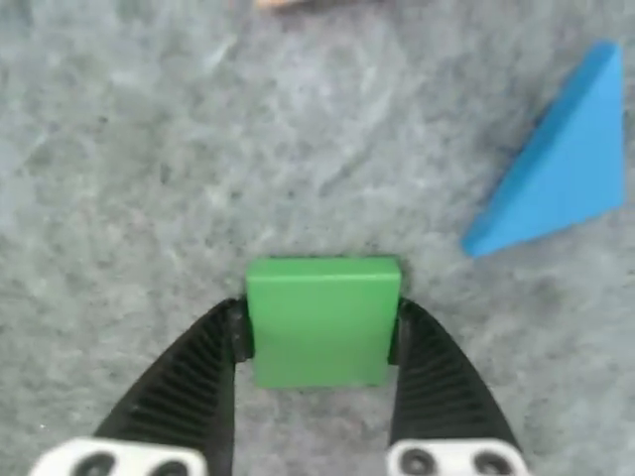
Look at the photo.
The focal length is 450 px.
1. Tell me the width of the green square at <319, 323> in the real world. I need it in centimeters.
Approximately 3.5 cm.
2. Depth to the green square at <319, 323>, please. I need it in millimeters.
About 107 mm from the camera.
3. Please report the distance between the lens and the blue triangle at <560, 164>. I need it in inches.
Somewhere near 3.5 in.
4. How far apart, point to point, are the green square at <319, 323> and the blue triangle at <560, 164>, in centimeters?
It's about 6.2 cm.
